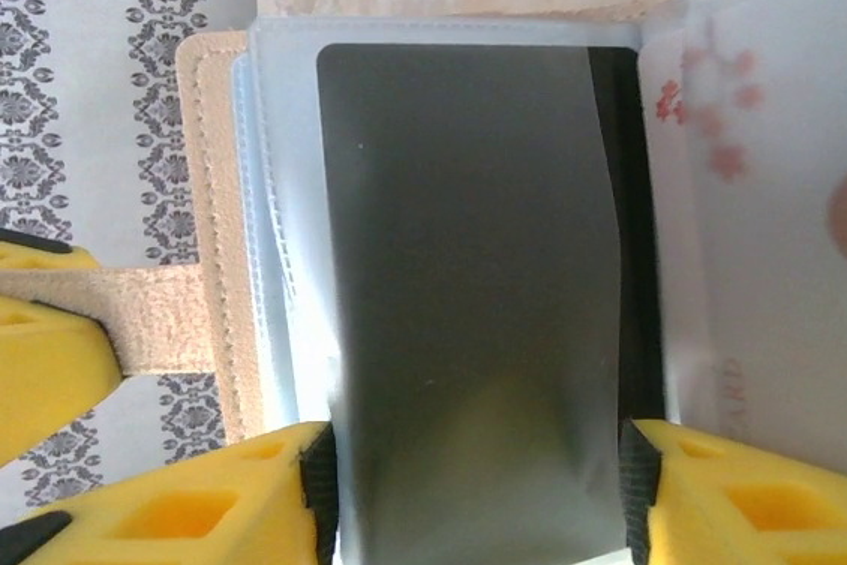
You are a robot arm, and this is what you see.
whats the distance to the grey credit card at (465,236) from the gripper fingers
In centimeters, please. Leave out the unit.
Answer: 3.5
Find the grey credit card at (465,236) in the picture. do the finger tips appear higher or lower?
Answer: lower
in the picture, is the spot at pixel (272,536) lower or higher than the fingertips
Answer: lower
